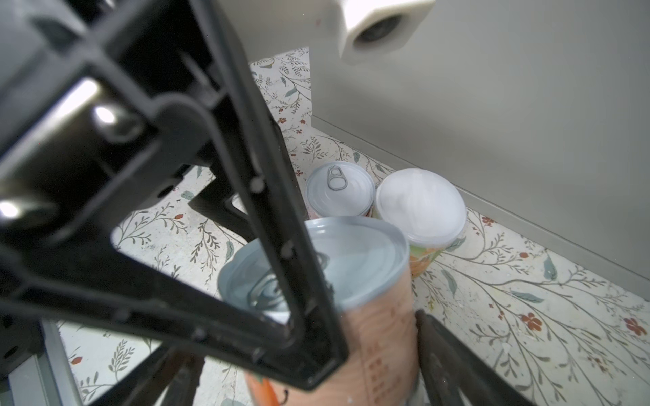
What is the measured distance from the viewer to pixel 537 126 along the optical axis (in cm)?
19.9

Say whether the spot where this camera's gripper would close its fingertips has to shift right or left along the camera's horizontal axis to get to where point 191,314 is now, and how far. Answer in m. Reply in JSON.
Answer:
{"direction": "left", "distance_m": 0.025}

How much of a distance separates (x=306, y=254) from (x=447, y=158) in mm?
282

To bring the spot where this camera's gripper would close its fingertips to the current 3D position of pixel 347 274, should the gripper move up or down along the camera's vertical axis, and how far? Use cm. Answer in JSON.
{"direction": "up", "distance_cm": 2.7}

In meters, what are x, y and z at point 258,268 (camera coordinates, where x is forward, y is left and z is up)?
(0.091, 0.022, -0.027)

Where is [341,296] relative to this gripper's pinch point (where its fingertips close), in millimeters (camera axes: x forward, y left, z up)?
(-29, -9, 24)

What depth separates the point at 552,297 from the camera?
22.9 centimetres

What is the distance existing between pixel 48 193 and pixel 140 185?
1.3 cm

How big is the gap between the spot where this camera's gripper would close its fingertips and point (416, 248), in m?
0.125

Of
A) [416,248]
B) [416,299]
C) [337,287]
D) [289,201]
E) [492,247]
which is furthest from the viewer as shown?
[492,247]

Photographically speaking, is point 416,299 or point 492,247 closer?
point 416,299

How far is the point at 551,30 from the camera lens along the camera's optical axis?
6.40 inches

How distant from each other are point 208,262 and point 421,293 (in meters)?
0.237

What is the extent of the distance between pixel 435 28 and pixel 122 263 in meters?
0.268

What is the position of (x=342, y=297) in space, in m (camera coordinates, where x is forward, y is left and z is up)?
(0.065, -0.008, -0.027)

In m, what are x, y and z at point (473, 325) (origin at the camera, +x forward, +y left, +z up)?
(0.217, -0.154, -0.115)

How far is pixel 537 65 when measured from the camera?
177 millimetres

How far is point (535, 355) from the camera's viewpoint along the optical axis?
7.95 inches

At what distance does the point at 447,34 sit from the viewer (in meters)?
0.203

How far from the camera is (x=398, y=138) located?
0.302 m

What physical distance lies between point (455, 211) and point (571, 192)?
4.91 inches

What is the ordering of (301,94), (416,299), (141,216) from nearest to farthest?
(416,299)
(141,216)
(301,94)

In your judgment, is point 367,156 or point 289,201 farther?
point 367,156

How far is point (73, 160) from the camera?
3.9 centimetres

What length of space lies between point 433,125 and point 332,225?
0.215m

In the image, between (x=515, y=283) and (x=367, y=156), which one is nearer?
(x=515, y=283)

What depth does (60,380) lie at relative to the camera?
20.6cm
